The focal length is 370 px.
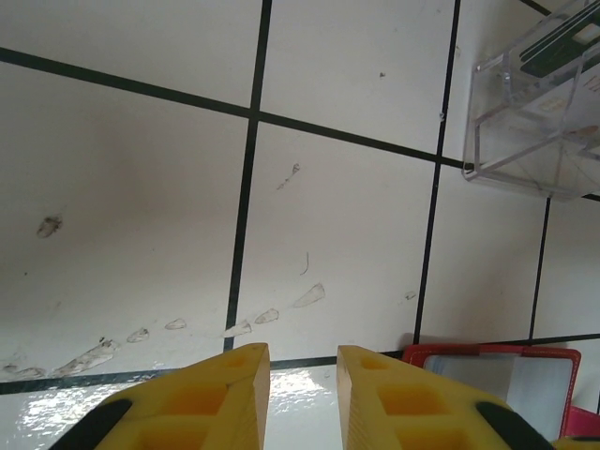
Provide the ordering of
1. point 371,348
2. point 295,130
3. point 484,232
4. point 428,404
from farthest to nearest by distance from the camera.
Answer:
1. point 484,232
2. point 371,348
3. point 295,130
4. point 428,404

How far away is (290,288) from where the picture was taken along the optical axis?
0.510ft

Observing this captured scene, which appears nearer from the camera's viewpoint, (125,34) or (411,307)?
(125,34)

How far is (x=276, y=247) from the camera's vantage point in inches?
5.95

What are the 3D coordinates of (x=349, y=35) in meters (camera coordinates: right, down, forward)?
(0.022, -0.083, 0.159)

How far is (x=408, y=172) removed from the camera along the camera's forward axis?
18.0cm

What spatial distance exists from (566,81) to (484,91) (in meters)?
0.037

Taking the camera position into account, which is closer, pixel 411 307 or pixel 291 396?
pixel 291 396

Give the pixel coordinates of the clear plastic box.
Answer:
[525, 142]

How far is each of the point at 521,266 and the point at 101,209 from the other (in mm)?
229

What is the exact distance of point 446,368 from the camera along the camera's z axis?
18.9 cm

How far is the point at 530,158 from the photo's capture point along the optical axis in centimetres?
21.2

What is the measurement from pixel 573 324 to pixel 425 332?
14.2cm

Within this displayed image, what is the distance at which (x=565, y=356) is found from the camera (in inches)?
9.65

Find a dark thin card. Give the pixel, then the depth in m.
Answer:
(558, 46), 0.176 m

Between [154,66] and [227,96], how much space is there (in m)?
0.026

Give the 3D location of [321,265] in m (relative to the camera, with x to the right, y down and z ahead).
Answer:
(0.010, 0.017, 0.161)

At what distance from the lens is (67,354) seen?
0.395ft

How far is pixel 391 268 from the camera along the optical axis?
0.588ft
